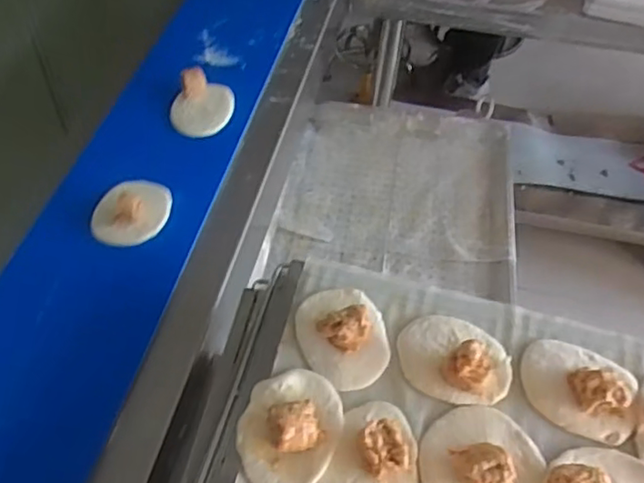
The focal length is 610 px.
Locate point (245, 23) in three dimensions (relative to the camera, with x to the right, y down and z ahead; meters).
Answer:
(-0.129, -0.363, 1.002)

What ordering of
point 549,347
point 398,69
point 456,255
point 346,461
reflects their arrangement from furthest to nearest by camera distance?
point 398,69 > point 456,255 > point 549,347 > point 346,461

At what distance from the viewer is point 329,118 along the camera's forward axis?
3.627 ft

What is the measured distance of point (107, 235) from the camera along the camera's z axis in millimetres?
698

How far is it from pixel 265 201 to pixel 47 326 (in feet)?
1.097

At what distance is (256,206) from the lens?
0.784 metres

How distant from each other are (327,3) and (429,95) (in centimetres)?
124.0

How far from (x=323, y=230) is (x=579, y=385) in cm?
50.6

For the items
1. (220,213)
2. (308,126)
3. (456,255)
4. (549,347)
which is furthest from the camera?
(308,126)

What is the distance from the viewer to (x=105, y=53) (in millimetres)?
1262

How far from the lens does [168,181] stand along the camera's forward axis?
2.544ft

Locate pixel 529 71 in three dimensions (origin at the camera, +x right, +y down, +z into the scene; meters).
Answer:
(0.807, -0.666, 2.435)

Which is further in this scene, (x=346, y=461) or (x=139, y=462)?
(x=139, y=462)

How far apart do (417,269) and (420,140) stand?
27.7 centimetres

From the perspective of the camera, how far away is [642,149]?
1838 millimetres

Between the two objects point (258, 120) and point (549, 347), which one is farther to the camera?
point (258, 120)

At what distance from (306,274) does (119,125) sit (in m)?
0.386

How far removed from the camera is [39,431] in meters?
0.600

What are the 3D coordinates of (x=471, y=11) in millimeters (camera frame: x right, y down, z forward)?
(284, -442, 1185)

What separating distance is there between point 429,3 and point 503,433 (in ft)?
2.987

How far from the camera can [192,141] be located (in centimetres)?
82.8

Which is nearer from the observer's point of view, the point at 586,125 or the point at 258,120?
the point at 258,120

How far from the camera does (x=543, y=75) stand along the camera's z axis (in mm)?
2433
